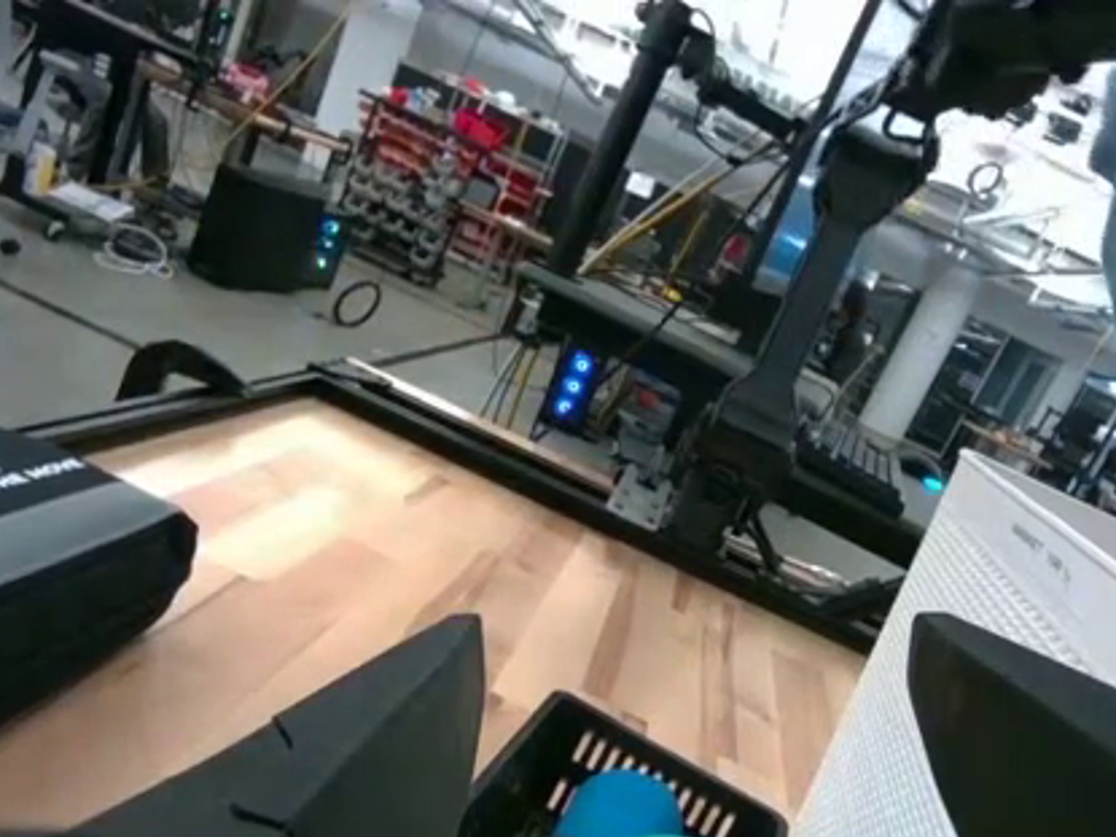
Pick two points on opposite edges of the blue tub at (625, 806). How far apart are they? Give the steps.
Physical size ≈ 4.7 cm
Opposite edges: (558, 819), (674, 796)
Apparent size = sqrt((674 - 558)^2 + (819 - 796)^2) = 118 px
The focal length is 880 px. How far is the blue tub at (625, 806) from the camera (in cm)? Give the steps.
Distance from the camera = focal length * physical size / apparent size = 880 * 4.7 / 118 = 35.1 cm
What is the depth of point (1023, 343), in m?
4.60
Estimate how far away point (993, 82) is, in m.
0.47
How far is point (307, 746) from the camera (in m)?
0.07
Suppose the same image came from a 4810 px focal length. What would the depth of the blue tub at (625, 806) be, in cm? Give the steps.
Distance from the camera = focal length * physical size / apparent size = 4810 * 4.7 / 118 = 191.6 cm
